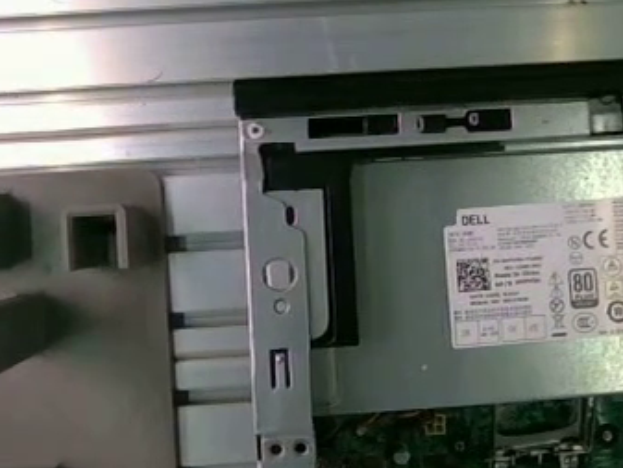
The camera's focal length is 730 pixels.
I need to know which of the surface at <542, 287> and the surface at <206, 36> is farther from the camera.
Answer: the surface at <206, 36>
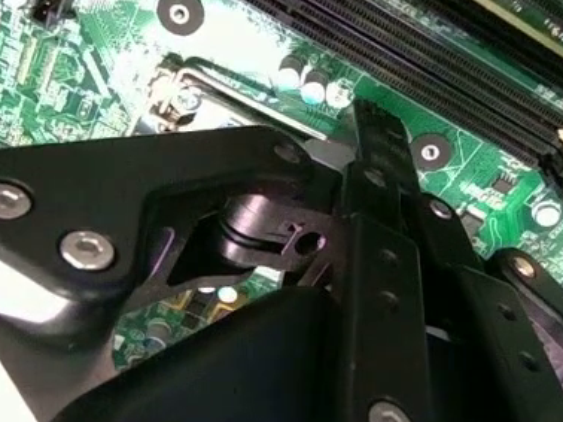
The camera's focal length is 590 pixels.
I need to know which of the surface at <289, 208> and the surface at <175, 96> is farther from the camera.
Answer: the surface at <175, 96>
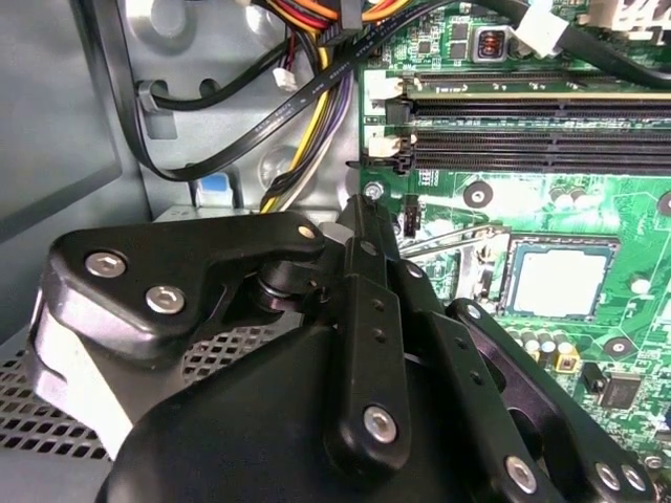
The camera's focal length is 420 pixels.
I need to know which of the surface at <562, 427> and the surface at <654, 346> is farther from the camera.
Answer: the surface at <654, 346>
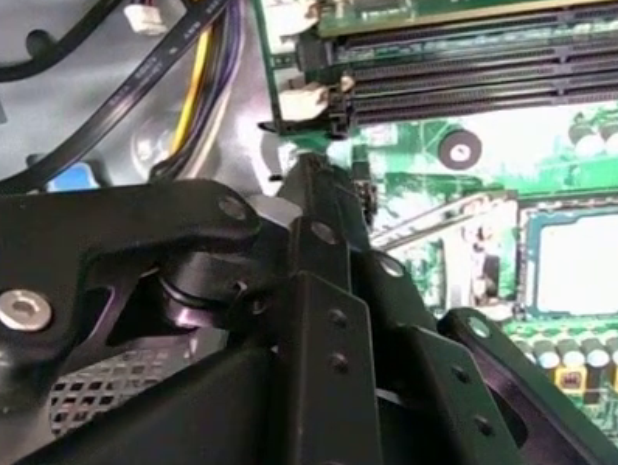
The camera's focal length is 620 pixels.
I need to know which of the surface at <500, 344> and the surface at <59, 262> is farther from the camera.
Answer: the surface at <500, 344>
